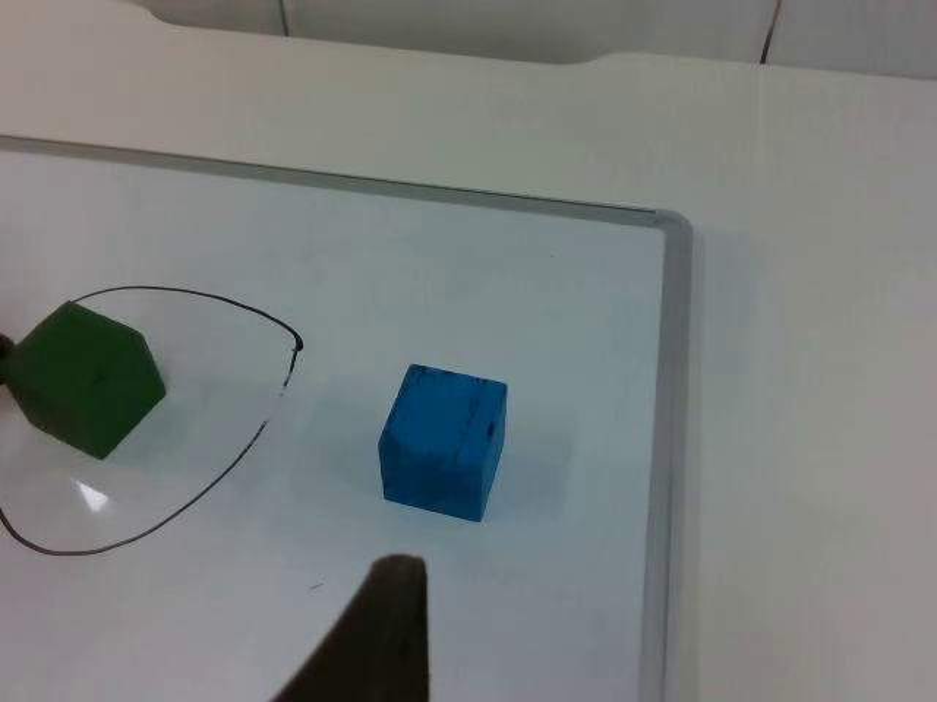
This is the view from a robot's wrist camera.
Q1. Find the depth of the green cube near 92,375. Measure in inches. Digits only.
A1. 16.5

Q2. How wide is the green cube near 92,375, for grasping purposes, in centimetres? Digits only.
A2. 6.6

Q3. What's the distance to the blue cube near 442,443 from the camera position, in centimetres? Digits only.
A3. 39.2

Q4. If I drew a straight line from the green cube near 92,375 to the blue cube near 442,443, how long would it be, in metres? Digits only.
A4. 0.168

